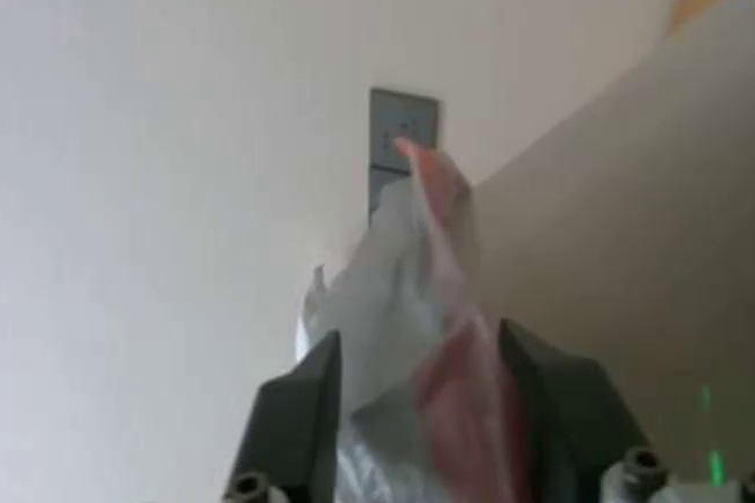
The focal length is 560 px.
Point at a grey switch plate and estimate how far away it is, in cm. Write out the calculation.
Pixel: (397, 114)
Opposite edges: (370, 130), (437, 130)
Size in the image = 437 − 370 = 67 px
Physical size ≈ 9.3 cm
Depth = focal length × physical size / size in the image = 560 × 9.3 / 67 = 77.7 cm
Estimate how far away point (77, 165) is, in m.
0.928
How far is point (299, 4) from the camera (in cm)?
69.8
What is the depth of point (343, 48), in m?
0.715
